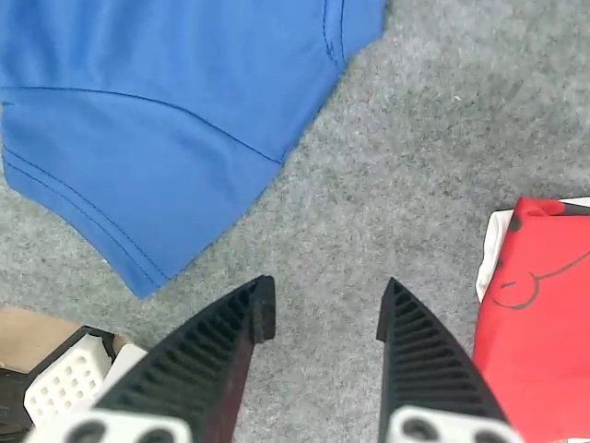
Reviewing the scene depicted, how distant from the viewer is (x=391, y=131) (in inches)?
8.72

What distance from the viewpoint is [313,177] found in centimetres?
22.8

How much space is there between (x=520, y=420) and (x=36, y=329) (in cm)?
29.6

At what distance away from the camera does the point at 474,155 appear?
0.750 feet

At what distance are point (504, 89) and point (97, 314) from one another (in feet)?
0.842

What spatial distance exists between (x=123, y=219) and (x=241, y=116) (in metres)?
0.086

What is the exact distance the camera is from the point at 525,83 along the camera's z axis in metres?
0.217

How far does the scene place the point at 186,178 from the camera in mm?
224

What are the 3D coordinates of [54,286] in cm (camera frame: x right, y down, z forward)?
(-14.1, 3.6, 23.6)

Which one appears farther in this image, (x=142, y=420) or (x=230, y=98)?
(x=230, y=98)

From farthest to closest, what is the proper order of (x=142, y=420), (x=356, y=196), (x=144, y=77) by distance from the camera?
(x=356, y=196) > (x=144, y=77) > (x=142, y=420)

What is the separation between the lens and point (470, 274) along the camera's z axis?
254mm

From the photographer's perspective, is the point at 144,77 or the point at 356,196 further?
the point at 356,196

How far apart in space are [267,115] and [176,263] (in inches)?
3.83

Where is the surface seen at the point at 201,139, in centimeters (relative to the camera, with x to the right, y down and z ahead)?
(-5.4, -4.3, 21.8)

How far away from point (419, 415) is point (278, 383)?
0.689 feet

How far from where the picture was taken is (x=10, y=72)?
0.202 meters

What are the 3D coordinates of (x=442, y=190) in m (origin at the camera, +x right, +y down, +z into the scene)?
(0.078, -0.018, 0.234)

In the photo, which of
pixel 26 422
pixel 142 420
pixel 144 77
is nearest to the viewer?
pixel 142 420

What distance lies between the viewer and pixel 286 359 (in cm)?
26.4

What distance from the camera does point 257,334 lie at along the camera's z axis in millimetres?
121
